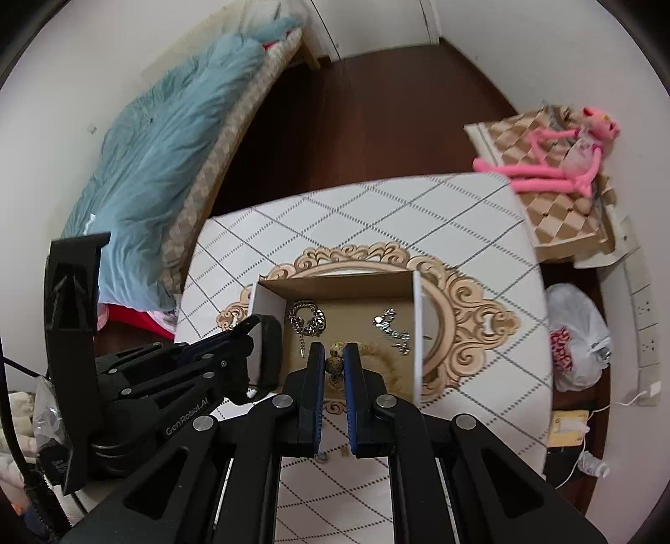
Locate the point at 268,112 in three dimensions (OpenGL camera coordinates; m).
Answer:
(-0.457, 1.215, -1.489)

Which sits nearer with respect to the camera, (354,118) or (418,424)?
(418,424)

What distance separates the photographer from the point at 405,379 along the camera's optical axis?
10.24 inches

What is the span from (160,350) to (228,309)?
22.5 centimetres

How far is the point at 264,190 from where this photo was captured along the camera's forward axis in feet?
3.76

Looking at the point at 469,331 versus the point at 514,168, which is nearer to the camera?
the point at 469,331

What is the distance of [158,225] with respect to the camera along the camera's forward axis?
0.48m

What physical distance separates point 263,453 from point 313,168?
3.892 feet

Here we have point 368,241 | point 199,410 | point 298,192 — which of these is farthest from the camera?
point 298,192

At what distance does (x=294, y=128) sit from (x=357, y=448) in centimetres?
155.4

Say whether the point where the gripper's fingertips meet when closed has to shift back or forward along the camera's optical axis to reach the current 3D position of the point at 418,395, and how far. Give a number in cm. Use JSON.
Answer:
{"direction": "forward", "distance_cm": 6.1}

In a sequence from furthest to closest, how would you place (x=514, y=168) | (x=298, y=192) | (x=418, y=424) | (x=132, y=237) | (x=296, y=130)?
(x=296, y=130)
(x=298, y=192)
(x=514, y=168)
(x=132, y=237)
(x=418, y=424)

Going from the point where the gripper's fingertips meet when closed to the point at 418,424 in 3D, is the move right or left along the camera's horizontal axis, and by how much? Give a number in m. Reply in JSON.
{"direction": "right", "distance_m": 0.023}

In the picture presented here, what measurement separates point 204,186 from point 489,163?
77.1cm

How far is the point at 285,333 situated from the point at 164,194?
18.31 inches

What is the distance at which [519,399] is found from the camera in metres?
0.20

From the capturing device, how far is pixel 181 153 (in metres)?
0.53

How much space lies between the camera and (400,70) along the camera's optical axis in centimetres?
122.3

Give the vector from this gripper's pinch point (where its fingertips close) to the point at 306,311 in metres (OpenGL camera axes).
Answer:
(-0.035, 0.002, -0.202)

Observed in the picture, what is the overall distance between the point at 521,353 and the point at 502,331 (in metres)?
0.04

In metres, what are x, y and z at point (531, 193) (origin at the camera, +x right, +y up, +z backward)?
(0.507, 0.232, -0.486)

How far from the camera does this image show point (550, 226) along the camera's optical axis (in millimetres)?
443

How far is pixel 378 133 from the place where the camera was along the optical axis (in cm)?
104.4

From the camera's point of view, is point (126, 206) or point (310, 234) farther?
point (126, 206)

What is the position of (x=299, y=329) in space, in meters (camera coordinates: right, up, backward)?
(-0.042, -0.057, -0.324)

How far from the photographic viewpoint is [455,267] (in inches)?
11.18

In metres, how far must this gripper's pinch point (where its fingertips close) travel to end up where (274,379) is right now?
0.08
